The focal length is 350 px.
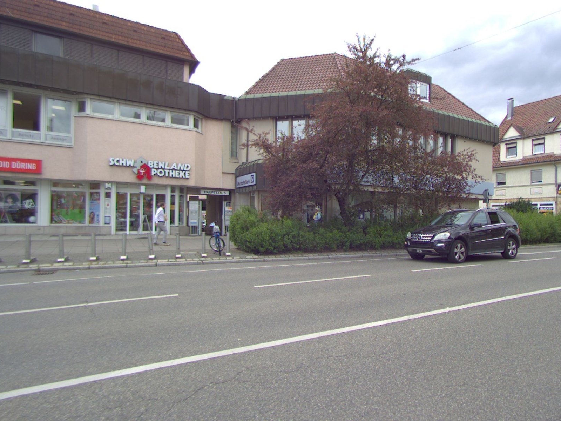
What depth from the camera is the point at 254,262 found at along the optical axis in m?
10.5

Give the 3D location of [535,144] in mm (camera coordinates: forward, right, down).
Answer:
(36168, 28024, -7003)

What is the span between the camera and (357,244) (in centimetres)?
1460

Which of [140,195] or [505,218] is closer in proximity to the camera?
[505,218]

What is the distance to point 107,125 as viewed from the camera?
1814 cm

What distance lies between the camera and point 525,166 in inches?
1441

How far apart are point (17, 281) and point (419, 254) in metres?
11.7

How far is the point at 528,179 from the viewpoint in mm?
36372

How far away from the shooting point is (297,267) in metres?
9.25

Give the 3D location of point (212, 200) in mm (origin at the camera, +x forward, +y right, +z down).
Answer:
(26871, -5180, -717)

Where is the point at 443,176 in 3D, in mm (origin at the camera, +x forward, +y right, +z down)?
(16234, 7876, -1557)

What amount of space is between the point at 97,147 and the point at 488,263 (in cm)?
1785

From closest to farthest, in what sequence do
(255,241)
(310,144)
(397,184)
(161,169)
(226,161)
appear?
(255,241) < (310,144) < (397,184) < (161,169) < (226,161)

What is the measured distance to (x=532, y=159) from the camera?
35519 mm

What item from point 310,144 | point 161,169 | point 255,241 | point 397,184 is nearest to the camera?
point 255,241

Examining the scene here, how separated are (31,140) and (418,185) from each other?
18.5m

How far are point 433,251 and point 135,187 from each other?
50.5 feet

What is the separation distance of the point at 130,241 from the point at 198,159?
730 cm

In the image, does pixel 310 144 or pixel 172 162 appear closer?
pixel 310 144

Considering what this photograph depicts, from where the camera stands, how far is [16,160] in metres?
16.9

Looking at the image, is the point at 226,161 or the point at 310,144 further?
the point at 226,161

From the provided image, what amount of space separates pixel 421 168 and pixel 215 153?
1204 centimetres

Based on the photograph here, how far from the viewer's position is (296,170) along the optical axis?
13.1 meters
